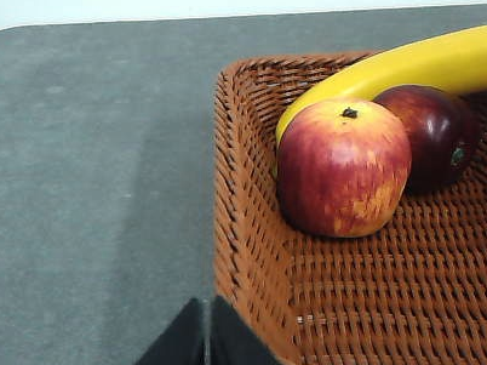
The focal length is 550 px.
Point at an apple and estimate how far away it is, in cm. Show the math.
Pixel: (342, 153)
Edges: (343, 98), (343, 237)
Size in pixels = 237 - 98 = 139 px
Real size ≈ 7.4 cm
Depth = focal length × real size / size in pixels = 550 × 7.4 / 139 = 29.3 cm
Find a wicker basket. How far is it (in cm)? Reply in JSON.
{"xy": [436, 325], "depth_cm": 25.7}
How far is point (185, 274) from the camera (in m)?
0.30
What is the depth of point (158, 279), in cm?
30.3
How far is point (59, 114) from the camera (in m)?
0.48
